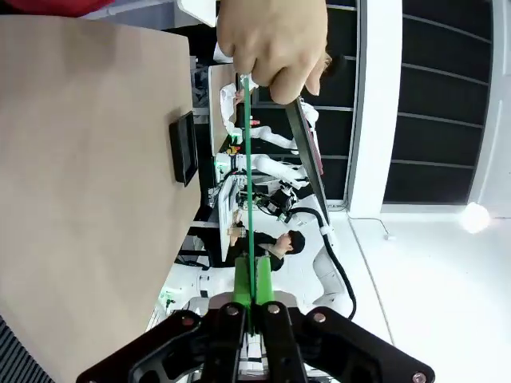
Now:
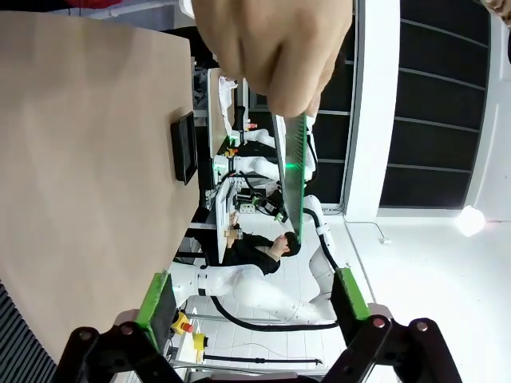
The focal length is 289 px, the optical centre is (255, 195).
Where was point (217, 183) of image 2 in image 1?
[219, 181]
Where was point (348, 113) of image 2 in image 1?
[351, 109]
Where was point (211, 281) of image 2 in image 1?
[214, 282]
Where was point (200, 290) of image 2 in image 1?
[202, 291]
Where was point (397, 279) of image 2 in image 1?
[401, 276]
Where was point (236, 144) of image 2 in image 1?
[239, 142]
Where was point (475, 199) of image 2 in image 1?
[479, 194]
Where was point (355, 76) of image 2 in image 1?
[358, 71]
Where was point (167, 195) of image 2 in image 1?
[166, 197]
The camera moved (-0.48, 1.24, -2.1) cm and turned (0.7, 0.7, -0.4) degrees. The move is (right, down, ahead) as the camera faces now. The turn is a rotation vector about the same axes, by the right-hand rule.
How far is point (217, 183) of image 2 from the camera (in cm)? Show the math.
Same point in image 1: (219, 181)
Lens distortion: small
Corrected for the turn = (219, 181) rotated by (-0.7, -0.7, 0.4) degrees = (216, 184)
Parallax in x = 216 − 217 = -1 px, too small to triangulate
Depth by eye ≈ 210.6 cm
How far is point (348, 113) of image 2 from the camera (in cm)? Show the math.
Same point in image 1: (351, 109)
Lens distortion: too large to triangulate
Depth by eye ≈ 451.3 cm
